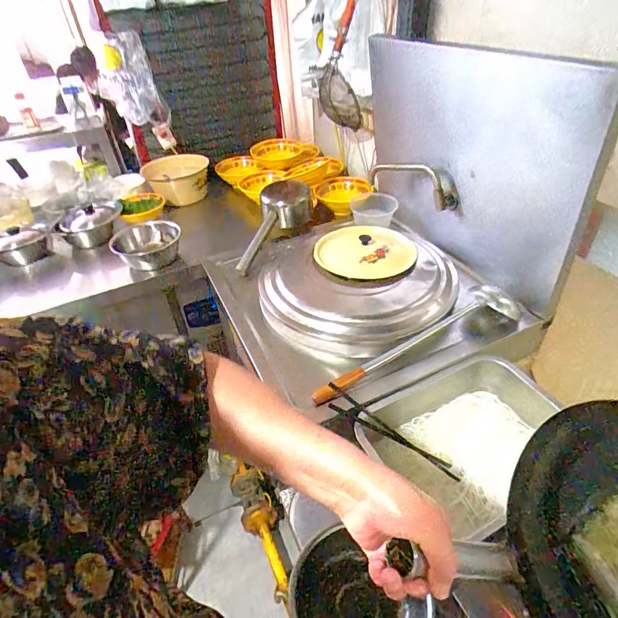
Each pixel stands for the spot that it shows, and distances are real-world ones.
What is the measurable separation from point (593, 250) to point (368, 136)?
0.792m

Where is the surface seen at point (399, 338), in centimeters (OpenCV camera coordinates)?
(18.7, 6.1, 81.7)

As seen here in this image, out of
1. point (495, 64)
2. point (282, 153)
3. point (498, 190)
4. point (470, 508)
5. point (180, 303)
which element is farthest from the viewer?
point (282, 153)

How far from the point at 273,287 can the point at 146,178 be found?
789 millimetres

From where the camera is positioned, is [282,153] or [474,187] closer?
[474,187]

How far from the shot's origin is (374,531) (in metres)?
0.344

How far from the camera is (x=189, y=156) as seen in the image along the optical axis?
1.448 m

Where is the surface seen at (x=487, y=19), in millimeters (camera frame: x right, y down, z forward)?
(389, -628, 867)

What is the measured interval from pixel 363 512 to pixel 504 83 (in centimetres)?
87.1

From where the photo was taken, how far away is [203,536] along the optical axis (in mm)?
1286

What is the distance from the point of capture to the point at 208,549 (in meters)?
1.261

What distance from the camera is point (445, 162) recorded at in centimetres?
97.9

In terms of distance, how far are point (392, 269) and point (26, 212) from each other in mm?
1180

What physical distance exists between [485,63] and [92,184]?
130.9 centimetres

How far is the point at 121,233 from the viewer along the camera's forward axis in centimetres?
123.5

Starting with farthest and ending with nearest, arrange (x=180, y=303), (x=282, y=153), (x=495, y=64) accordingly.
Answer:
(x=282, y=153) → (x=180, y=303) → (x=495, y=64)

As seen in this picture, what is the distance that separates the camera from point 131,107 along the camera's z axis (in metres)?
1.345

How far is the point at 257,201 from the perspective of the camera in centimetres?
146.0

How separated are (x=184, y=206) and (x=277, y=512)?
1.114 metres

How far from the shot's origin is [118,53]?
1315 millimetres

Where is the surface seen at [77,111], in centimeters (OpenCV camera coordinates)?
(-89.5, -76.4, 154.2)

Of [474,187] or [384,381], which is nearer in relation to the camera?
[384,381]

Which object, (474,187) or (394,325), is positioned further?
(474,187)
